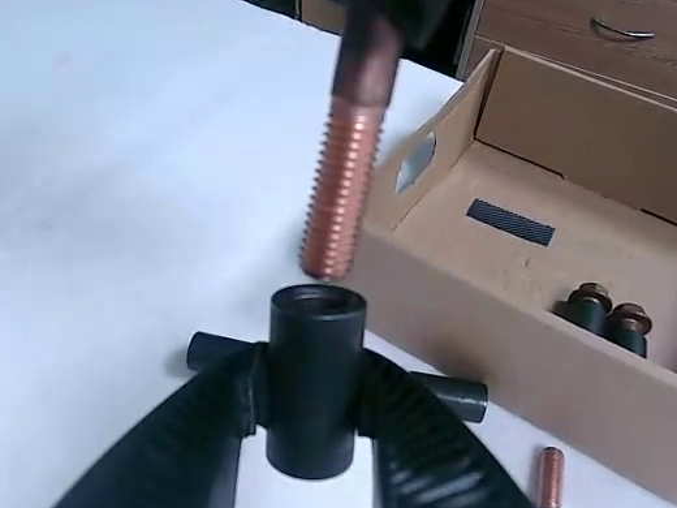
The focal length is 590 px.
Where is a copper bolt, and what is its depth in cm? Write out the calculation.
Position in the image: (373, 42)
Edge pixels: (318, 278), (379, 11)
Apparent size = sqrt((379 - 318)^2 + (278 - 11)^2) = 274 px
True size: about 4.4 cm
Distance = focal length * true size / apparent size = 590 * 4.4 / 274 = 9.5 cm
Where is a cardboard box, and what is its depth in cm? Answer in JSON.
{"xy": [630, 179], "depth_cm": 35.3}
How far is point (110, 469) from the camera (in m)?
0.093
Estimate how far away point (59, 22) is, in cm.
46.9
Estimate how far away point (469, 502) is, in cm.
8.8
